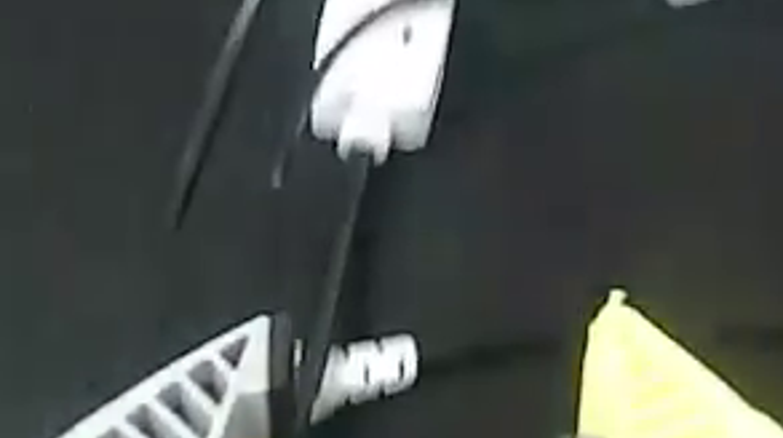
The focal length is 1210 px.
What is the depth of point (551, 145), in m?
0.281
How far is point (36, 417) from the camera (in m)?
0.240
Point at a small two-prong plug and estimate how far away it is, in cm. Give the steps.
Pixel: (362, 367)
Edge pixels: (318, 388), (418, 351)
Size in pixels = √((418 − 318)² + (388 − 351)²) = 107 px
Real size ≈ 2.2 cm
Distance from the camera = focal length × real size / size in pixels = 1210 × 2.2 / 107 = 24.9 cm
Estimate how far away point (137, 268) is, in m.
0.260
